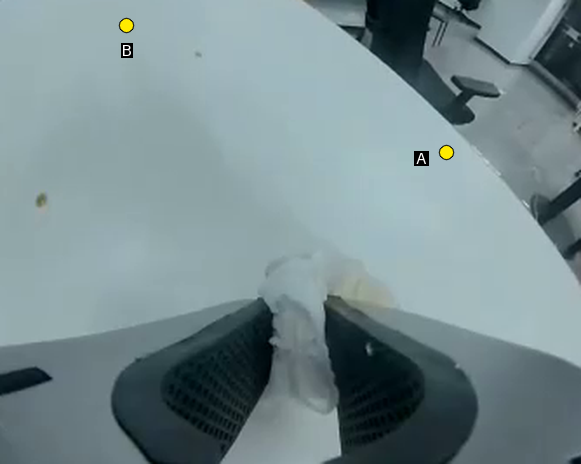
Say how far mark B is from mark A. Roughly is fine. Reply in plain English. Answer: I'd say 372 mm.
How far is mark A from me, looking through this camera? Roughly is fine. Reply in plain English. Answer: Looks like 217 mm.
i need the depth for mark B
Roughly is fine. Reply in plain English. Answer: The depth is 211 mm.
